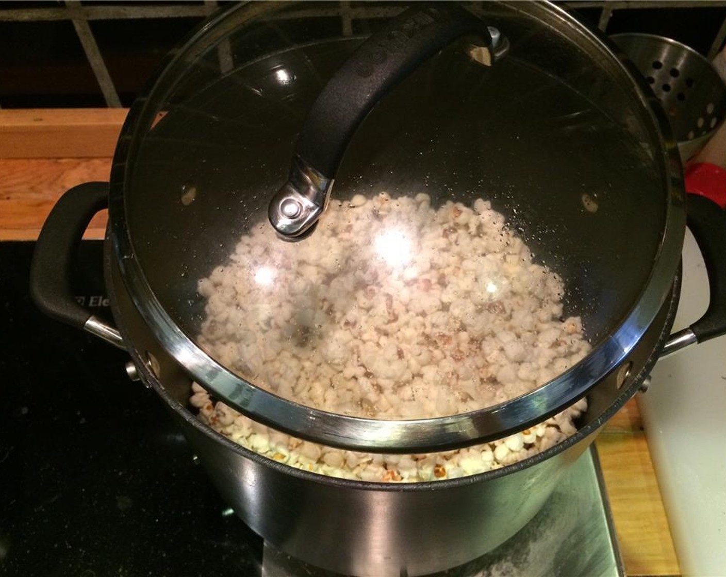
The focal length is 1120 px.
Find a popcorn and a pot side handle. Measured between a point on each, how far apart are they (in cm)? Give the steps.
Popcorn: pixel (390, 332), depth: about 54.2 cm
Pot side handle: pixel (63, 256), depth: about 54.6 cm
Difference across the image: about 16.3 cm
Depth difference = 54.6 - 54.2 = 0.4 cm
Straight-line distance = sqrt(difference across the image^2 + depth difference^2) = sqrt(16.3^2 + 0.4^2) = 16.3 cm
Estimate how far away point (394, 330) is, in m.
0.542
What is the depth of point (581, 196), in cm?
55.8
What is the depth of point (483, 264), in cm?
55.8
